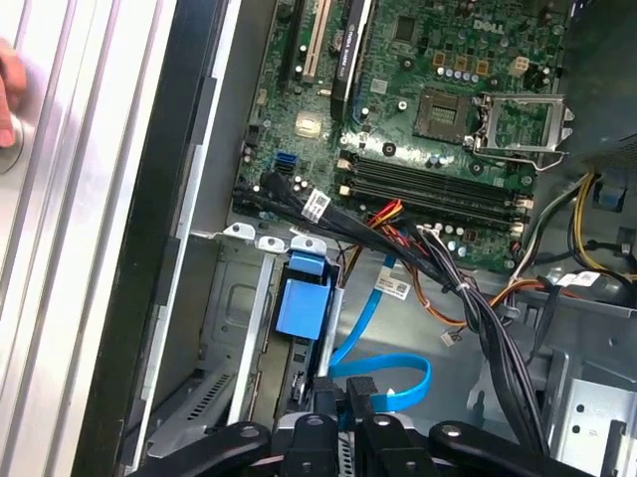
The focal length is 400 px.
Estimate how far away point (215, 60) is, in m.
0.183
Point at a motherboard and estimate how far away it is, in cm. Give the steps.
Location: (421, 103)
Edges: (262, 72), (558, 144)
Size in the image = √((558 - 262)² + (144 - 72)²) = 305 px
Actual size ≈ 24.6 cm
Depth = focal length · actual size / size in the image = 400 · 24.6 / 305 = 32.3 cm
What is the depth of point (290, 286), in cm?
19.2
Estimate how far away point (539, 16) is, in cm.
33.2
